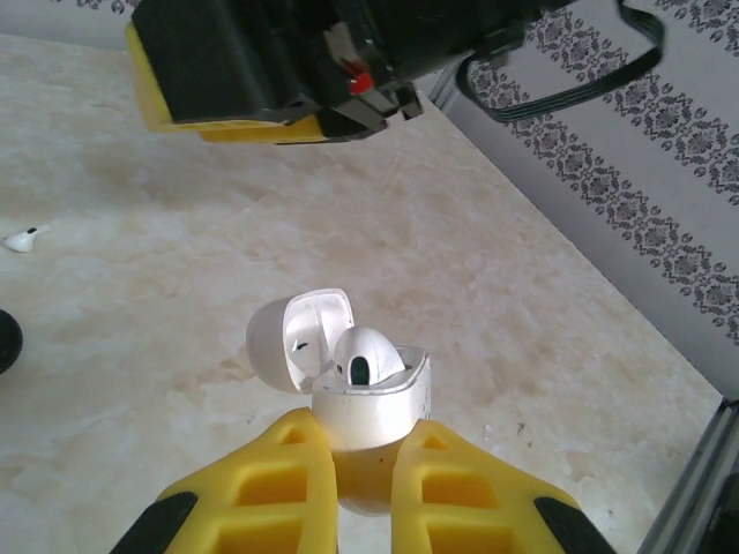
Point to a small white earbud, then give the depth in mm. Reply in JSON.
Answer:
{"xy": [25, 238], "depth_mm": 306}

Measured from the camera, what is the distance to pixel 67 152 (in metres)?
0.39

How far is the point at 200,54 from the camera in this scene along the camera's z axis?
14.2cm

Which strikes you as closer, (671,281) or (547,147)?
(671,281)

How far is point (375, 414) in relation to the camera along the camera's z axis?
3.20 inches

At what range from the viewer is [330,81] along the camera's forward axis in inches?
5.83

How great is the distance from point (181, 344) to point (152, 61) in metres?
0.21

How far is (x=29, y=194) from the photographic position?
13.48 inches

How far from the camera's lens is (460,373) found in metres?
0.42

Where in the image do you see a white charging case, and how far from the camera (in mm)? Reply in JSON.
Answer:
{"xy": [372, 404], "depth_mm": 81}

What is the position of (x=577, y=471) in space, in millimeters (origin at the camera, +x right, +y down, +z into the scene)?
(194, 171, 404)

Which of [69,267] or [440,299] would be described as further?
[440,299]

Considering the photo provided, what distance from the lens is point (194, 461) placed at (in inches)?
10.70

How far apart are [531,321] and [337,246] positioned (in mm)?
247

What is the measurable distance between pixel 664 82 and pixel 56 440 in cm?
83.2

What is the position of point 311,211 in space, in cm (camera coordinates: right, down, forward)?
(-5.3, -7.3, 48.1)

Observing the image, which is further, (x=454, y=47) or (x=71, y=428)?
(x=71, y=428)

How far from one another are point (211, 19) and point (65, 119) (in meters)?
0.36

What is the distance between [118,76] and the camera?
488mm
